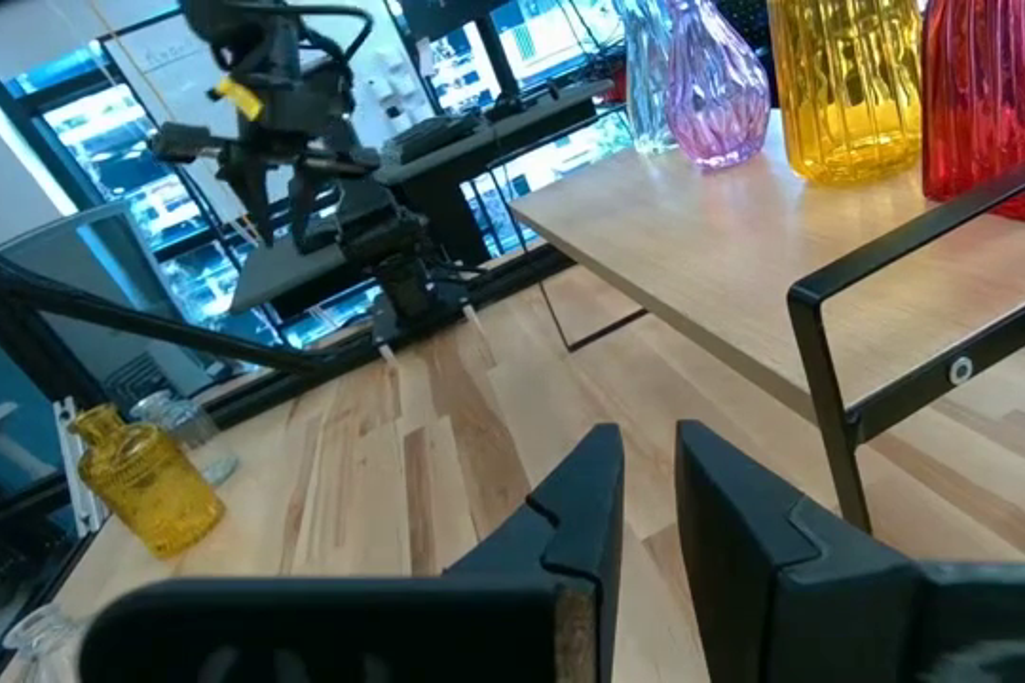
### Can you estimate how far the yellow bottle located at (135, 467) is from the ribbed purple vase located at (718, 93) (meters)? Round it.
0.51

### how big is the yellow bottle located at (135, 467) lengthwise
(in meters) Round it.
0.13

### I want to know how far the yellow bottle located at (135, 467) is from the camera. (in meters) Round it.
0.48

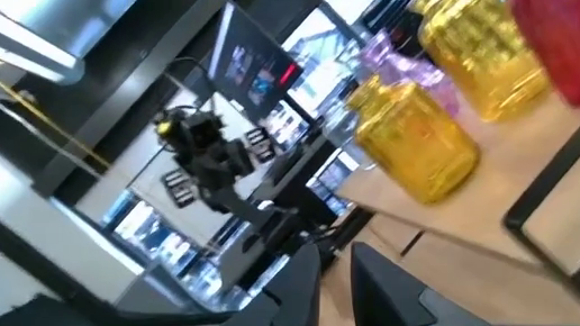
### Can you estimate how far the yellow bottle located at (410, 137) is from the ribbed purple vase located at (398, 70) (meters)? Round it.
0.14

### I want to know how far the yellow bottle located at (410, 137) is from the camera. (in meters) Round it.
0.25

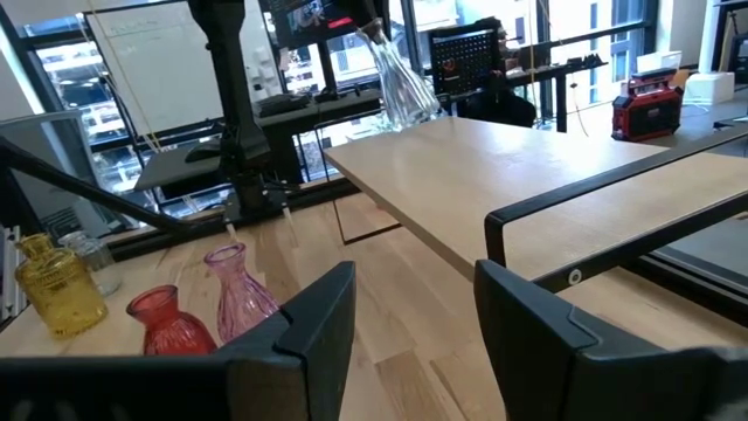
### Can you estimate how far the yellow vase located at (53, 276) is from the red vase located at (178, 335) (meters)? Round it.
0.29

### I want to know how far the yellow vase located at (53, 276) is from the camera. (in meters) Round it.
0.45

